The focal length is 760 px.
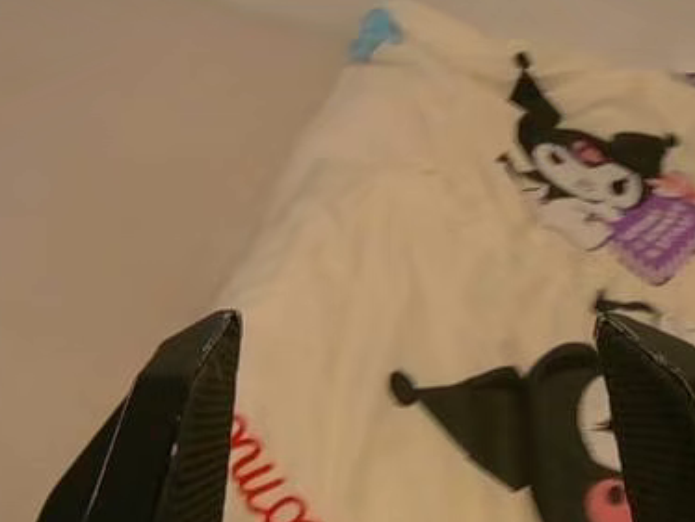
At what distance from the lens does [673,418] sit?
87mm

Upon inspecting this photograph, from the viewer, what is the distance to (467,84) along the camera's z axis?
2.496 feet

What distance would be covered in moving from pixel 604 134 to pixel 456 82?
16.1 centimetres

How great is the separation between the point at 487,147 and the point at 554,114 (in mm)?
121

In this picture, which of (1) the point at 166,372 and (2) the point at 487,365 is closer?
(1) the point at 166,372

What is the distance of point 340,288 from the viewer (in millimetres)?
460

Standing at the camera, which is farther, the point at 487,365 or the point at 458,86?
the point at 458,86

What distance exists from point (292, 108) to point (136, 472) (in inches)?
28.25

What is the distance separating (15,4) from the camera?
2.683 feet

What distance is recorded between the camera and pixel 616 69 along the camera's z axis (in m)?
0.81

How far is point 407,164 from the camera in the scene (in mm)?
641

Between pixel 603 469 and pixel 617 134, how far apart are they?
0.45 metres

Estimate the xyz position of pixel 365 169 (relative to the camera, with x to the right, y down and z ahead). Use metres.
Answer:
(0.013, -0.066, 0.540)

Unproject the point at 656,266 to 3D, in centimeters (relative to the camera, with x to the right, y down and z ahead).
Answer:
(25.9, 0.4, 62.8)

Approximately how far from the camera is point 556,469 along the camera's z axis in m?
0.41

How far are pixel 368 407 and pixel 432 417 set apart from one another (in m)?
0.04

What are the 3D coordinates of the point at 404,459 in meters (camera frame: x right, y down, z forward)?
(0.030, 0.104, 0.401)

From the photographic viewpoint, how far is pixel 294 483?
38.2cm

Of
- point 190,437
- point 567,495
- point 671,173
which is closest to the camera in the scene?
point 190,437

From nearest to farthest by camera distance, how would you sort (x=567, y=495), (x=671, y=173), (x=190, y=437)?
(x=190, y=437), (x=567, y=495), (x=671, y=173)

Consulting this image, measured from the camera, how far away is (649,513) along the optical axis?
0.312ft

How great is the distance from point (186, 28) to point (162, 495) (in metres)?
0.83

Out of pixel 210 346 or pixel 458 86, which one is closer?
pixel 210 346
